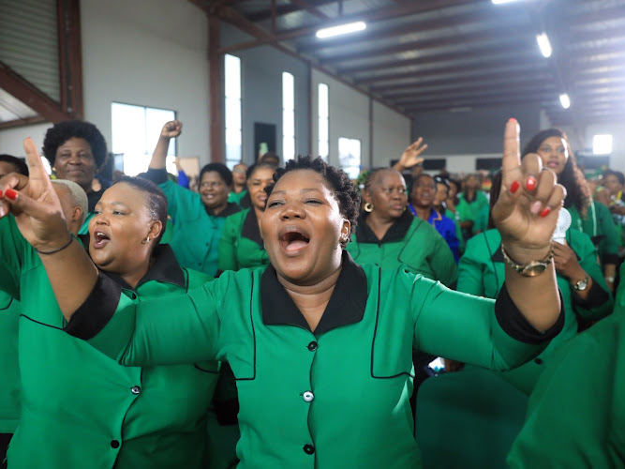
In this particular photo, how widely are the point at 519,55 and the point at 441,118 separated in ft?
25.9

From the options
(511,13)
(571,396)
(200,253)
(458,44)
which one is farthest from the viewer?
(458,44)

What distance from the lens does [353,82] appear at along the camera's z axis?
1793 centimetres

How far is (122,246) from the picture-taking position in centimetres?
164

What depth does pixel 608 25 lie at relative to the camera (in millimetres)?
12561

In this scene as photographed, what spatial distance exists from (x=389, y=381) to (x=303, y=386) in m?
0.22

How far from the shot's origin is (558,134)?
2884 mm

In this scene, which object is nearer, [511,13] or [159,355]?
[159,355]

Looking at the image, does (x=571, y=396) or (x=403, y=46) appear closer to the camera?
(x=571, y=396)

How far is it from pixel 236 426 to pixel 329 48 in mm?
14501

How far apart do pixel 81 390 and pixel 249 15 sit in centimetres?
1293

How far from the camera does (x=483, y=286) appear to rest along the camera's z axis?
2323 mm

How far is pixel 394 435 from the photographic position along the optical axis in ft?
3.99

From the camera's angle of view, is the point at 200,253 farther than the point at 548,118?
No

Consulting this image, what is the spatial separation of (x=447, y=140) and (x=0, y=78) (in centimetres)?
1831

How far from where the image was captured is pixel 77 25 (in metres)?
8.89

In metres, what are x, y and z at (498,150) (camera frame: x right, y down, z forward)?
(8.18, -3.68, 21.06)

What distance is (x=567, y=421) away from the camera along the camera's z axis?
75cm

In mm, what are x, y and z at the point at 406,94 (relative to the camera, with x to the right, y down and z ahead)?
(3787, -5663, 19363)

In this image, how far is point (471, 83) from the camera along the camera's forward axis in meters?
17.2

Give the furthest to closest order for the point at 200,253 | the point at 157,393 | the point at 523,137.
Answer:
the point at 523,137
the point at 200,253
the point at 157,393

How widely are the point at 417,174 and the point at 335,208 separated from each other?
3.40m

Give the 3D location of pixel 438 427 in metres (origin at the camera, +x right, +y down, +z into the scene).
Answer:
(0.52, 0.79, 1.96)
